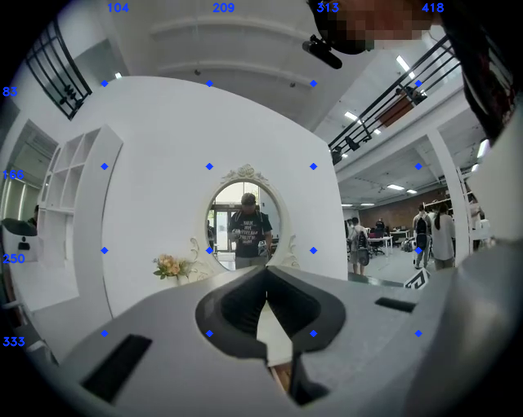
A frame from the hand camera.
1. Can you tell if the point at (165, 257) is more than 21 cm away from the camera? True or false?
True
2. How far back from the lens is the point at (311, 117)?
It's roughly 401.8 cm from the lens.
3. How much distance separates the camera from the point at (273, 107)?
Roughly 412.2 cm.
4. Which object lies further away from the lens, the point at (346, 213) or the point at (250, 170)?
Farther: the point at (346, 213)
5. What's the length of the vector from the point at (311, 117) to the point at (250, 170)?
502.0 cm
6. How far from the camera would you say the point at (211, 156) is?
Around 72.2 cm.
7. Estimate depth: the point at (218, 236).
Depth: 66.6 cm.
